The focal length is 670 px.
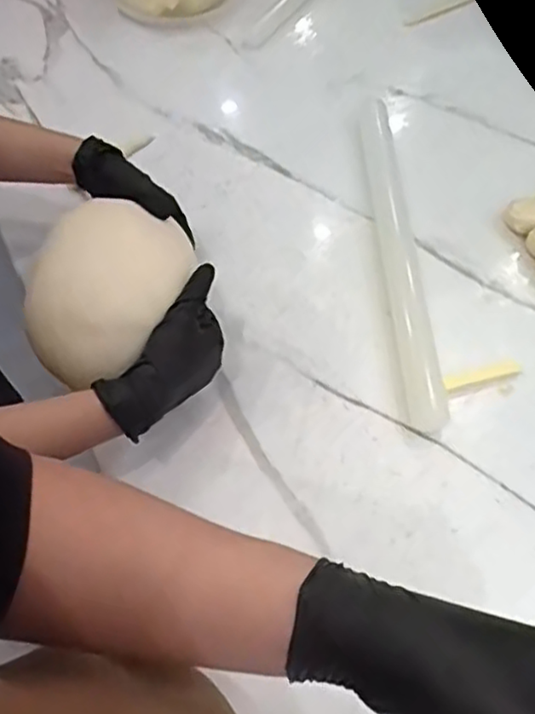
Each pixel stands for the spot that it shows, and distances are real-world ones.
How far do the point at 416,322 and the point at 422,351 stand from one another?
32 millimetres

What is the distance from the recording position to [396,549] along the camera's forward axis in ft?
1.875

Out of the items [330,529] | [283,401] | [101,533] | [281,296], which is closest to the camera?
[101,533]

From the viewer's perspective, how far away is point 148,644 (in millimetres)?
329

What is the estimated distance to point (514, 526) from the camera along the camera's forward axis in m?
0.584

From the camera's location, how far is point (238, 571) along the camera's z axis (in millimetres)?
336

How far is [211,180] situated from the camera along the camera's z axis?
77.8cm

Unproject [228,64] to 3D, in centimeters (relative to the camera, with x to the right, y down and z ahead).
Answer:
(-5.2, -38.9, 88.2)

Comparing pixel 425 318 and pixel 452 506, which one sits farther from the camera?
pixel 425 318

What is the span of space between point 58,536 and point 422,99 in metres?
0.744

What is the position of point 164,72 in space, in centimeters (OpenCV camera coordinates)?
(-13.7, -37.8, 88.1)

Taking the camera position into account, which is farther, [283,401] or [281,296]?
[281,296]

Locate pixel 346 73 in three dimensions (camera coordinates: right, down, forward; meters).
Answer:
(0.102, -0.369, 0.869)

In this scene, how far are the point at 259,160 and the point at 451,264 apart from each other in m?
0.255

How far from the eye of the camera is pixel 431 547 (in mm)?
573

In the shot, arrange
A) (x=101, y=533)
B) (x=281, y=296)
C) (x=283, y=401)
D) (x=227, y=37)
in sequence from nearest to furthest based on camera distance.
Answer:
(x=101, y=533)
(x=283, y=401)
(x=281, y=296)
(x=227, y=37)

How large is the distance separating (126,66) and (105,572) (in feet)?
2.527

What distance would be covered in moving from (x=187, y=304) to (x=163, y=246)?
0.220 feet

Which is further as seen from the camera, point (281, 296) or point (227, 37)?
point (227, 37)

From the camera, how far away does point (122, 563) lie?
327 millimetres

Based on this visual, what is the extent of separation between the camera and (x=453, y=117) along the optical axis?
855mm

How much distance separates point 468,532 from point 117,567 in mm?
354

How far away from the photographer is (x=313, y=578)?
32.2cm
